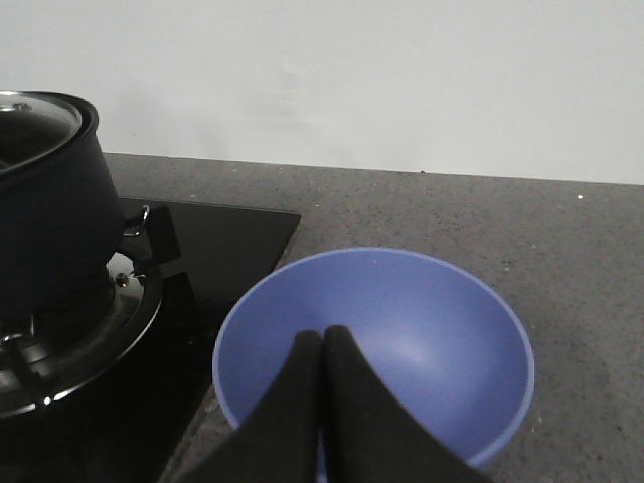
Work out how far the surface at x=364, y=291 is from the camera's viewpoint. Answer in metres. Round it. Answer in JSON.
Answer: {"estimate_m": 0.30}
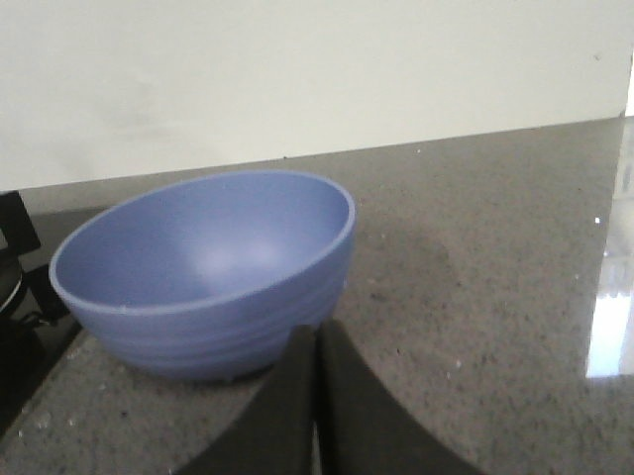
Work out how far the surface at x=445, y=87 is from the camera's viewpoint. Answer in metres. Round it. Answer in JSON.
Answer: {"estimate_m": 0.54}
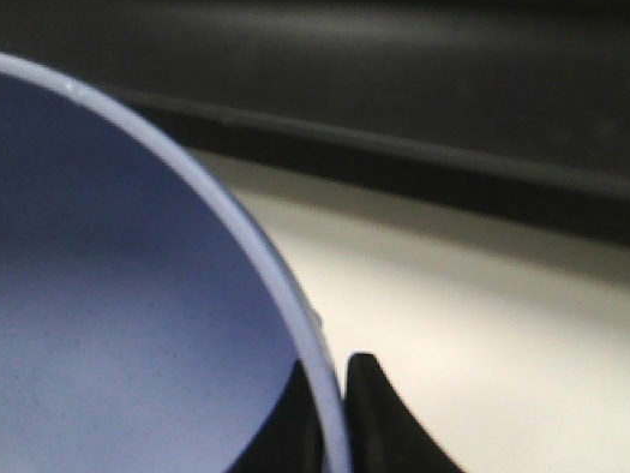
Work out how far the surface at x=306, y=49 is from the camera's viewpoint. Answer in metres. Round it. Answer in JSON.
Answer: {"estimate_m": 0.34}
